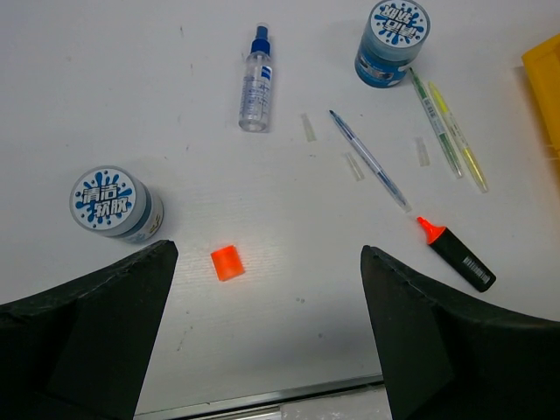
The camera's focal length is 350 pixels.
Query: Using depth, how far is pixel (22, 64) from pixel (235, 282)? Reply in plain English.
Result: The distance separating pixel (22, 64) and pixel (235, 282) is roughly 14.9 inches.
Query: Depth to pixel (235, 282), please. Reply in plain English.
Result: In this image, the depth of pixel (235, 282) is roughly 14.3 inches.
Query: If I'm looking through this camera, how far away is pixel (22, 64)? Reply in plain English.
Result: From the look of it, pixel (22, 64) is 16.5 inches from the camera.
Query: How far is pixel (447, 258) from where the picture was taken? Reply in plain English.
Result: From the lens, pixel (447, 258) is about 14.1 inches away.
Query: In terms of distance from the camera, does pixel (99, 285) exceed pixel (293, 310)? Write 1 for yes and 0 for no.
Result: 0
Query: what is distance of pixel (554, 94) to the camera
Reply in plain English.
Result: In camera coordinates, pixel (554, 94) has a depth of 14.6 inches.
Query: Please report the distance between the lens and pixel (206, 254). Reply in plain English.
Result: The estimated depth of pixel (206, 254) from the camera is 14.6 inches.
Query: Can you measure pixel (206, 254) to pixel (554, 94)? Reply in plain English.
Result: The 3D distance between pixel (206, 254) and pixel (554, 94) comes to 16.3 inches.
